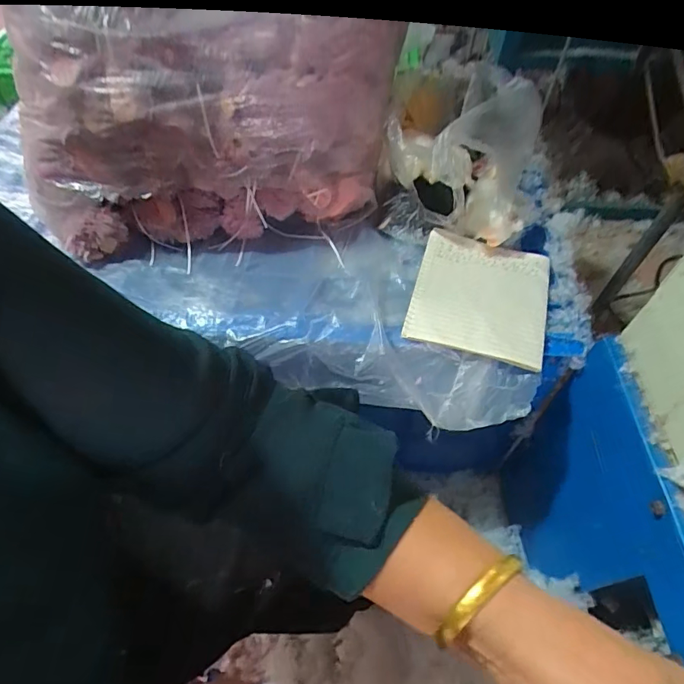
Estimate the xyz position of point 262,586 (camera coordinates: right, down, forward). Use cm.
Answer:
(-7.4, 22.8, 43.2)

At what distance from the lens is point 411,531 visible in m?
0.248

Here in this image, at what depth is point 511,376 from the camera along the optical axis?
0.568 meters

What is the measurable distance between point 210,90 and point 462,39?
70.78 inches

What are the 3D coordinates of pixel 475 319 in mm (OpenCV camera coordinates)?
(169, -28, 588)

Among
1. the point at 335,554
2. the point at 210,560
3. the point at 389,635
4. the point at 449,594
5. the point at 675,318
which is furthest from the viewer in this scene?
the point at 389,635

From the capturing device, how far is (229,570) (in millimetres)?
415

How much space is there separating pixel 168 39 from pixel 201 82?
0.054 meters

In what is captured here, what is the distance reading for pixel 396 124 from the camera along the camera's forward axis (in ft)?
2.006

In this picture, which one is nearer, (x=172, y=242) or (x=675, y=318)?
(x=675, y=318)

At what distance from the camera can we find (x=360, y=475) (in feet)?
0.862

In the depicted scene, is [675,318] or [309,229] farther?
[309,229]

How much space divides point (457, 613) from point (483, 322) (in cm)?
40.8

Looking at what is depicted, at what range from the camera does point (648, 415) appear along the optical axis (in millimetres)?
478

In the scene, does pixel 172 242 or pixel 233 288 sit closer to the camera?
pixel 233 288

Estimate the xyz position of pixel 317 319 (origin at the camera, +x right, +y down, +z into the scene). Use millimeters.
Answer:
(-31, -29, 597)

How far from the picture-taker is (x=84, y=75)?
0.522 m

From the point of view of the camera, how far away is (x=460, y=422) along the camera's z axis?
579mm

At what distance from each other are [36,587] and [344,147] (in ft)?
1.874

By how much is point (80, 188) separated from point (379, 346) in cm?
43.7

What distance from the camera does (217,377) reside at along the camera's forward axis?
28.0cm

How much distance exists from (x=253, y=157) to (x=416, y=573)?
538mm

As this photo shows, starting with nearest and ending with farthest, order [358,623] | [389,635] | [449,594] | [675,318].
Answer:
[449,594], [675,318], [389,635], [358,623]
